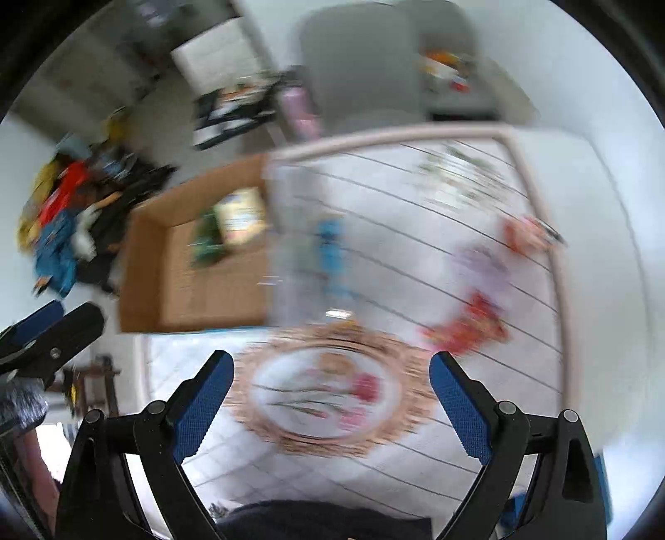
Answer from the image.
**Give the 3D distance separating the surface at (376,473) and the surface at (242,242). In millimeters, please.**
419 mm.

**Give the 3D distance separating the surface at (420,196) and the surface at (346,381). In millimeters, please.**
307 mm.

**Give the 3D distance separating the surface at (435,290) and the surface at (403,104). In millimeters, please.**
770 mm.

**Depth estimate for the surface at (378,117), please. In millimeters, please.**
771 mm.

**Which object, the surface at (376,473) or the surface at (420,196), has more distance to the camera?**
The surface at (420,196).

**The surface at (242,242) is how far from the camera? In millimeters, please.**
388 mm.

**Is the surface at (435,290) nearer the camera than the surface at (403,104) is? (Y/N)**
Y.

